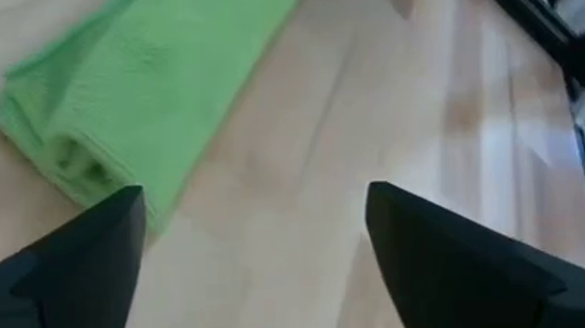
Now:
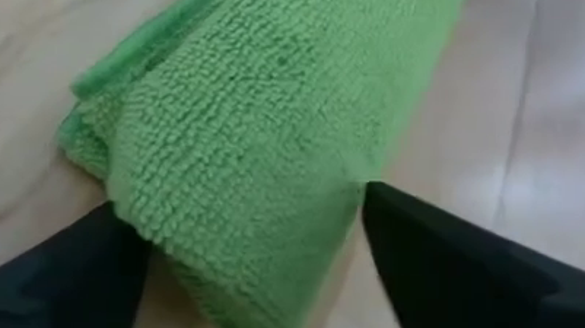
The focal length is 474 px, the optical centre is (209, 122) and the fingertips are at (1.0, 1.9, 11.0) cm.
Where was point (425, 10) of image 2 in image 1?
[247, 29]
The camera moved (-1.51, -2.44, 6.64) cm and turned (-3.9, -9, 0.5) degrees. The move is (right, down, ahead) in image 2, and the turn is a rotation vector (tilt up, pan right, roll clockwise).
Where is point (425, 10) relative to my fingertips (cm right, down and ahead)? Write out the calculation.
Same point in image 1: (247, 29)
Lens distortion: small
Without the rotation = (247, 29) rotated by (3.9, 9, -0.5) degrees = (324, -9)
Shift in x = 324 - 425 = -101 px
Pixels from centre = 324 - 209 = 115 px
Depth = (focal length * move right - pixels from centre * move ahead) / shift = (474 * (-1.51) - 115 * 6.64) / (-101) = (-715.74 - 763.6) / (-101) = -1479.34 / (-101) = 14.6 cm
Right of the camera = (x - centre x) * depth / focal length = (425 - 209) * 14.6 / 474 = 6.7 cm
Down from the camera = (y - centre y) * depth / focal length = (10 - 122) * 14.6 / 474 = -3.4 cm
Offset = (right, down, depth) - fingertips = (6.7, -3.4, 14.6) - (1.0, 1.9, 11.0) = (5.7, -5.3, 3.6) cm
Would closing now pinch that exact spot? no
